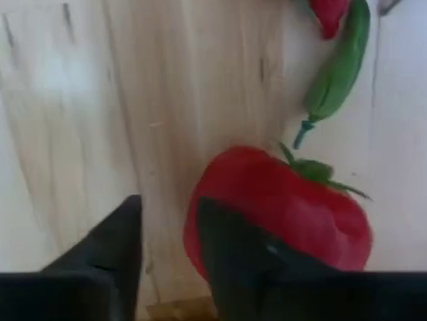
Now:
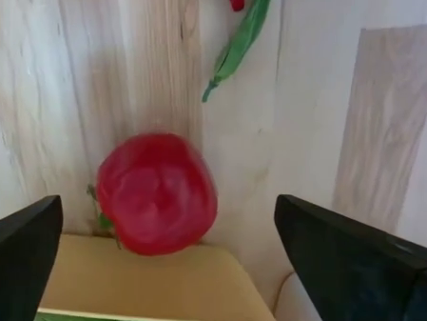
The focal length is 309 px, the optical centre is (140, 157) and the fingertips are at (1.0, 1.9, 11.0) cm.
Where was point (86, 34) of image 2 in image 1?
[144, 79]
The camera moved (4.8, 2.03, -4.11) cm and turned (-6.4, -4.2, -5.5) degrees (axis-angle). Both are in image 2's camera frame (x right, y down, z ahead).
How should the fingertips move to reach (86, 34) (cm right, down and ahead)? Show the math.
In image 1: (144, 79)
Lens distortion: small
Without the rotation = (144, 79) rotated by (6.4, 4.2, 5.5) degrees = (177, 43)
Disparity in x = 177 - 86 = 91 px
Pixels from centre = 177 - 140 = 37 px
Depth = (focal length × move right - pixels from centre × move ahead) / disparity = (309 × 4.8 - 37 × (-4.11)) / 91 = (1483.2 - (-152.07)) / 91 = 1635.27 / 91 = 18.0 cm
Right of the camera = (x - centre x) × depth / focal length = (86 - 140) × 18.0 / 309 = -3.1 cm
Down from the camera = (y - centre y) × depth / focal length = (34 - 157) × 18.0 / 309 = -7.2 cm
Offset = (right, down, depth) - fingertips = (-3.1, -7.2, 18.0) - (1.0, 1.9, 11.0) = (-4.1, -9.1, 7.0) cm
Between the fingers? no
